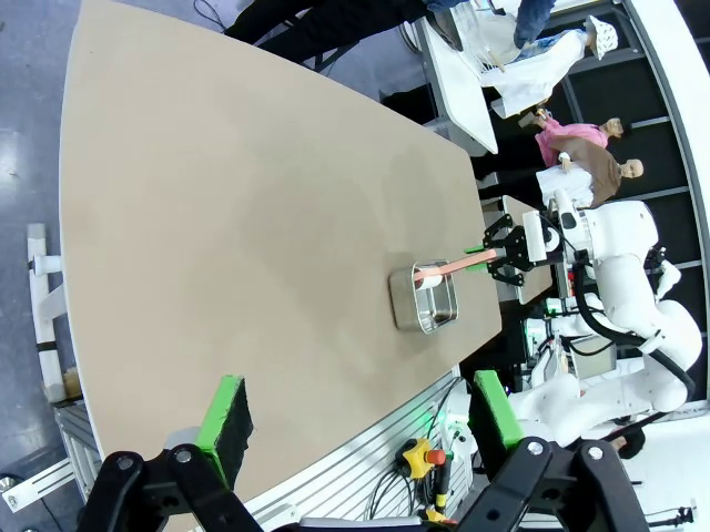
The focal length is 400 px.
the spot at pixel (153, 40) distance from lens (cm): 38.3
d(the spot at pixel (335, 22), the spot at pixel (102, 195)) (cm): 123.5
farthest of the spot at pixel (335, 22) and the spot at pixel (270, 280): spot at pixel (335, 22)
depth of the spot at pixel (102, 195) (cm): 32.8
straight-line distance the spot at pixel (312, 468) to the spot at pixel (683, 172) (cm): 506.8
the spot at pixel (477, 115)–the spot at pixel (270, 280) distance (cm): 145.9
